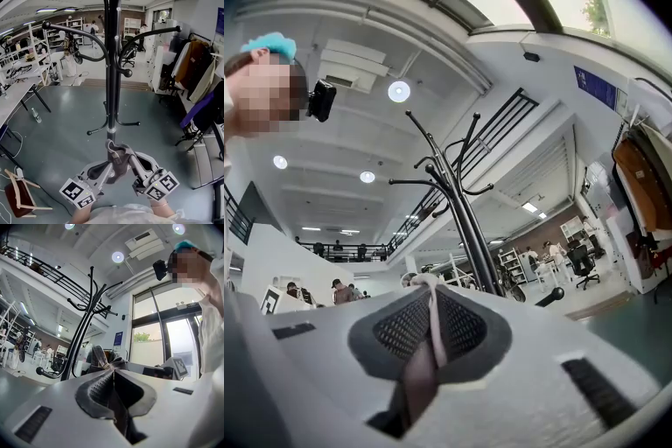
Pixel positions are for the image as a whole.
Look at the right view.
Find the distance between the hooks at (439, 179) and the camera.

roughly 32.5 cm

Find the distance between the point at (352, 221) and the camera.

roughly 711.6 cm

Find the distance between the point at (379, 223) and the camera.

roughly 793.6 cm

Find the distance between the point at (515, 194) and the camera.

roughly 331.3 cm

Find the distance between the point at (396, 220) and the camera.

roughly 717.0 cm

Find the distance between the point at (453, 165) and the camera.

roughly 329.3 cm

